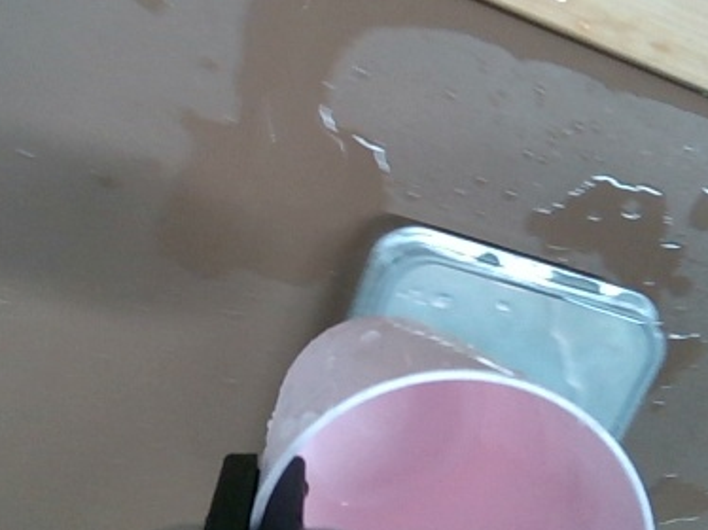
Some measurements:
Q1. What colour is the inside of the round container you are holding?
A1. The inside of the container is pink.

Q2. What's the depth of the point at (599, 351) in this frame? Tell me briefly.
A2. Depth: 348 millimeters.

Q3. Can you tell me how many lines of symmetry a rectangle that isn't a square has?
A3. A rectangle that isn't a square has two lines of symmetry.

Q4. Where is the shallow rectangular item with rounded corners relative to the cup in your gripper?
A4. It is on the brown surface, just behind the cup and partly hidden by it.

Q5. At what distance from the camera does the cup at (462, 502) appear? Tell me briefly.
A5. I'd estimate 213 millimeters.

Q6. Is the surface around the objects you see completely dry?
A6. No, it's wet.

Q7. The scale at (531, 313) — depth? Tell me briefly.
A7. It's roughly 336 millimeters from the lens.

